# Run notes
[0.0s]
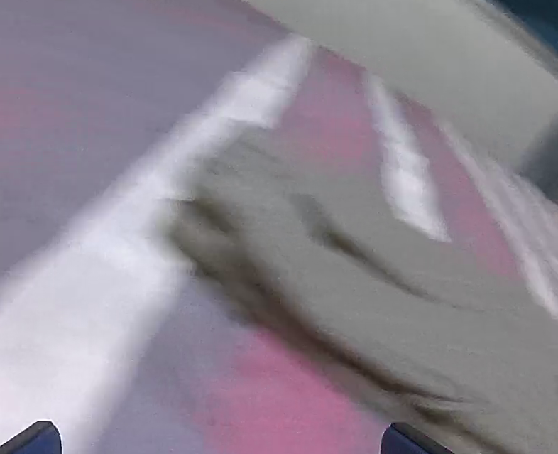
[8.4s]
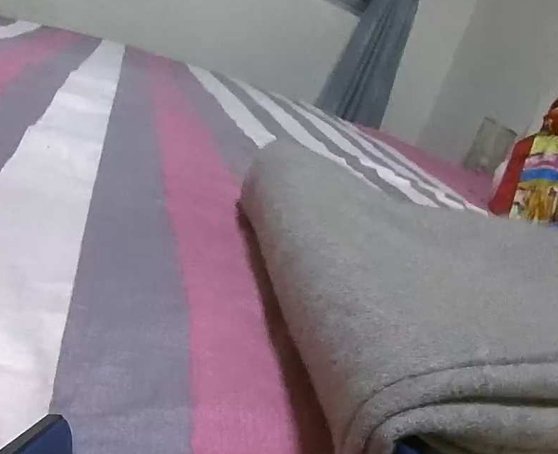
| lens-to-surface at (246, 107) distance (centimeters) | 80.4 |
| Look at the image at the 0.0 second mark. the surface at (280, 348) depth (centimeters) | 22.7 |
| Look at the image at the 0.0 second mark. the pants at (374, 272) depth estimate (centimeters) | 30.4 |
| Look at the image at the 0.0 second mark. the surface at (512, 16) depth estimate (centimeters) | 188.4 |
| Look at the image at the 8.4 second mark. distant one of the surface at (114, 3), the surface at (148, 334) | surface at (114, 3) |
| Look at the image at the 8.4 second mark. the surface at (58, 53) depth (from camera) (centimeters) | 70.2 |
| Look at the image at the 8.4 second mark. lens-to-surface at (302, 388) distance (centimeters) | 18.7 |
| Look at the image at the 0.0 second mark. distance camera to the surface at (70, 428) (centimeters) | 14.5 |
